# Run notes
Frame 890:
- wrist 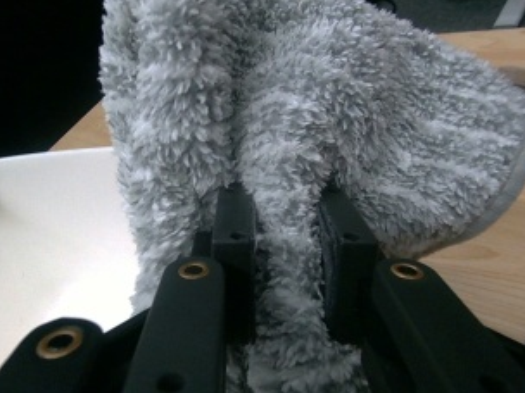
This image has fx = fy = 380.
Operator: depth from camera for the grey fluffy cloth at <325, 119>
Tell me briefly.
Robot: Roughly 99 millimetres.
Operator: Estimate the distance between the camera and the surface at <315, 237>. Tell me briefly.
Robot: Estimated at 90 millimetres.
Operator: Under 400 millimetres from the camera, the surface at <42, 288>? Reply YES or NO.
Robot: YES.
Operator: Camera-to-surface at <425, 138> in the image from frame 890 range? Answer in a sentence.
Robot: I'd say 122 millimetres.
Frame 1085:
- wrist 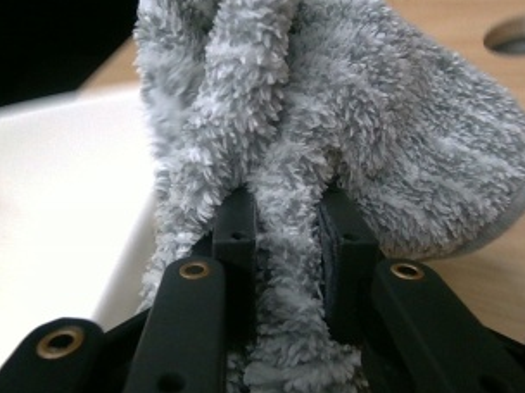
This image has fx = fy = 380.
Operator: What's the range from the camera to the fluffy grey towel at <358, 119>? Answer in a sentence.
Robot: It's roughly 101 millimetres from the lens.
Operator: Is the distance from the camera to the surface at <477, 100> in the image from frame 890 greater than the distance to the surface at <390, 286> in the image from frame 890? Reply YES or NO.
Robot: YES.
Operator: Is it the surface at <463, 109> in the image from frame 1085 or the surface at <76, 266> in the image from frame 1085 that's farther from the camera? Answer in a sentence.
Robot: The surface at <76, 266> in the image from frame 1085 is deeper.
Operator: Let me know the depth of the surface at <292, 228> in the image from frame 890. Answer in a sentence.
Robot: Its depth is about 90 millimetres.
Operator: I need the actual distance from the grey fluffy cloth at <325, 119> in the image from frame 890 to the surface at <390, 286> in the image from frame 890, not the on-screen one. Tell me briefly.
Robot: Around 48 millimetres.
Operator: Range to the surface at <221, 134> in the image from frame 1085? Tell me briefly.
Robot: Looks like 91 millimetres.
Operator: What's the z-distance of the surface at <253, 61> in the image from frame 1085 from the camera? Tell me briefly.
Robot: Roughly 91 millimetres from the viewpoint.
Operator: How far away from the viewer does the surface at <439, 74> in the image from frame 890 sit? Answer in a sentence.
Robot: That's 130 millimetres.
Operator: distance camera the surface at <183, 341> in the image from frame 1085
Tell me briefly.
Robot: Somewhere near 55 millimetres.
